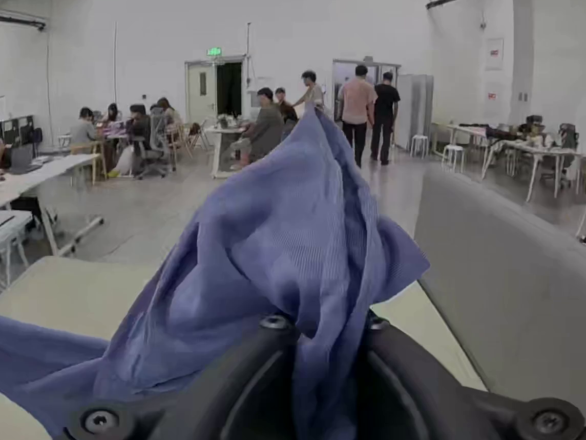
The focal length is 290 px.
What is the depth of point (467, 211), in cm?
81.4
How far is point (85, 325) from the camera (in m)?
0.76
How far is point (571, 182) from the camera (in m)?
4.34
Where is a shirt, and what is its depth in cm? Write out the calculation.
Pixel: (359, 95)
Opposite edges: (358, 78), (358, 123)
Span in the image = 123 − 78 = 45 px
Real span ≈ 77.3 cm
Distance from the camera = focal length × real span / span in the image = 290 × 77.3 / 45 = 498.2 cm
